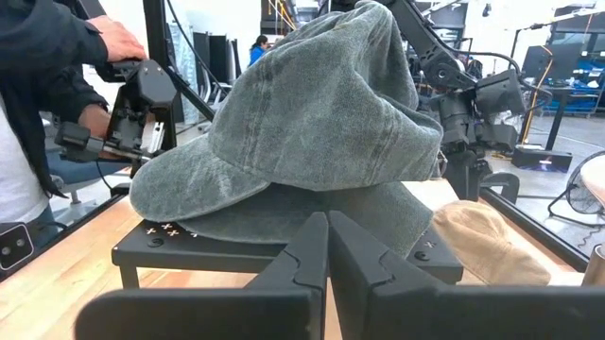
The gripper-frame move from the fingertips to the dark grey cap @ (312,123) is 0.004 m left, 0.023 m up and 0.062 m forward.
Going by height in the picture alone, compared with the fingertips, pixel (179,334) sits lower.
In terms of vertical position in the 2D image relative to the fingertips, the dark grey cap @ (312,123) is further up.
